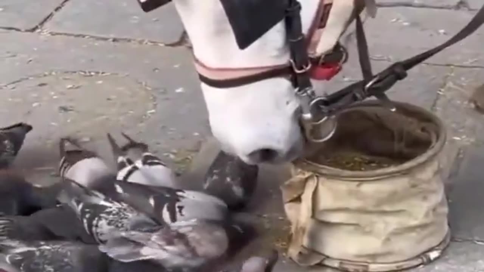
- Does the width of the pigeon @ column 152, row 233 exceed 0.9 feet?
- No
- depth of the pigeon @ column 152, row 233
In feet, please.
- Roughly 7.5 feet
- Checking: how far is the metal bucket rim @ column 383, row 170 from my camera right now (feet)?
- Roughly 7.4 feet
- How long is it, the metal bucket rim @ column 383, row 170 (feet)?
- Roughly 0.8 feet
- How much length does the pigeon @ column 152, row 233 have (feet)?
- Roughly 1.0 feet
